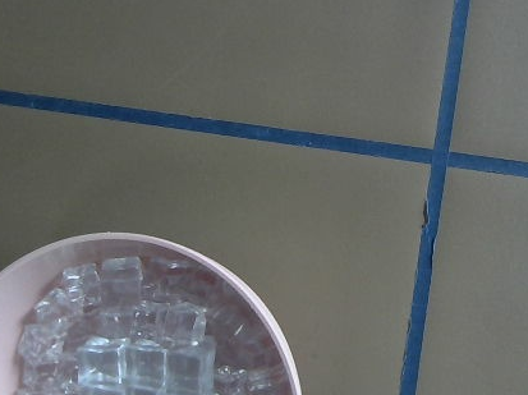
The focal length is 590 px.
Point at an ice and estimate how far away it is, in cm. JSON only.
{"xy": [122, 274], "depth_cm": 35.1}
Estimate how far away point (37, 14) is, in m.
0.429
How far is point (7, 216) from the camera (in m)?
0.416
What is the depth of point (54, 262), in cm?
33.2
